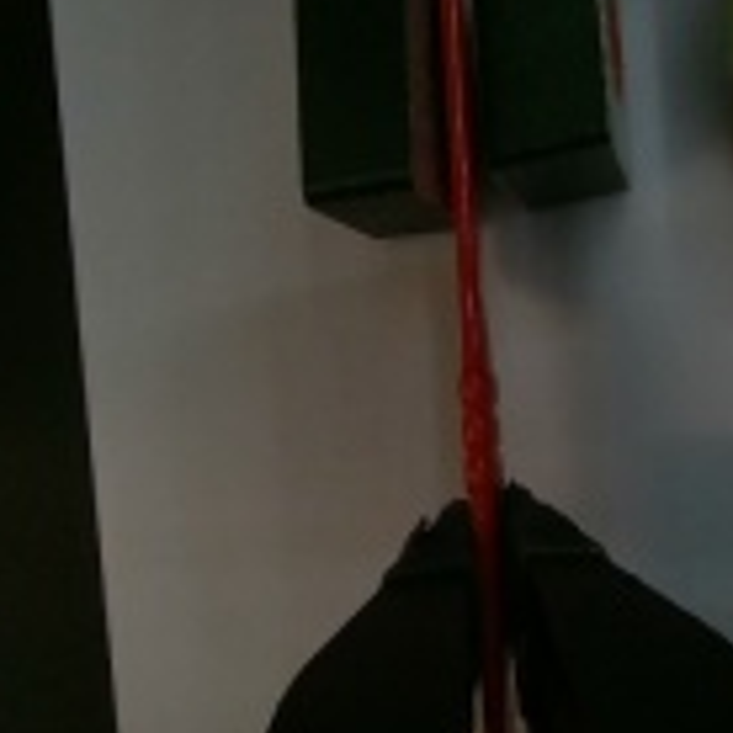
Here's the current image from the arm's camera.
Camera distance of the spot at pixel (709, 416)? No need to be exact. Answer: It's about 0.15m away.
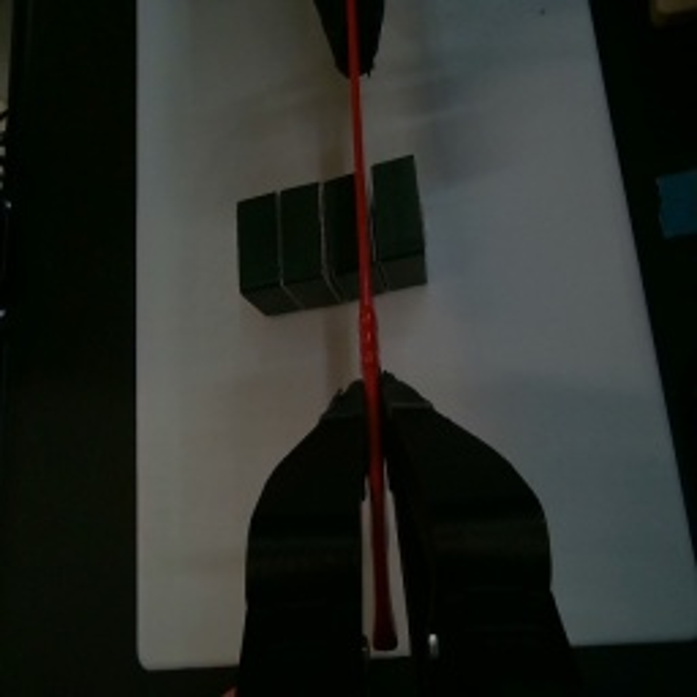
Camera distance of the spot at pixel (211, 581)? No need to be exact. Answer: It's about 0.22m away.
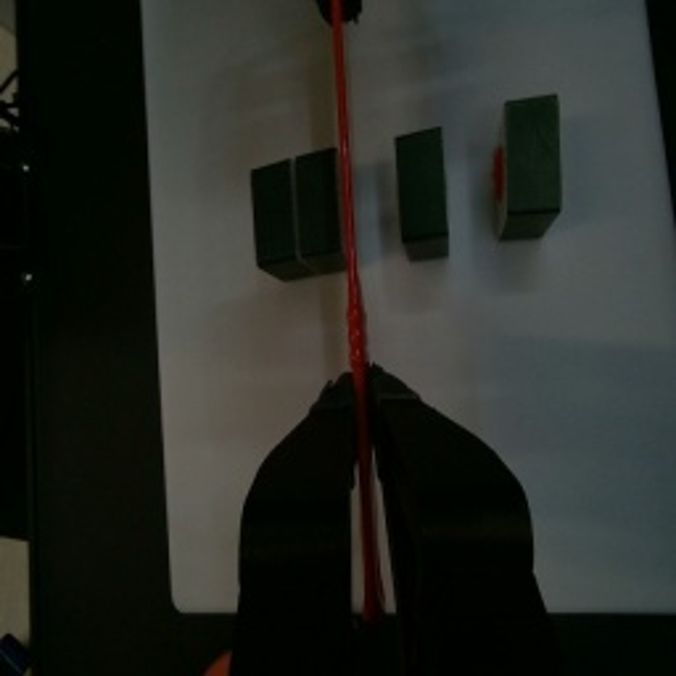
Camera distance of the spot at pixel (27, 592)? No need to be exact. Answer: It's about 0.27m away.
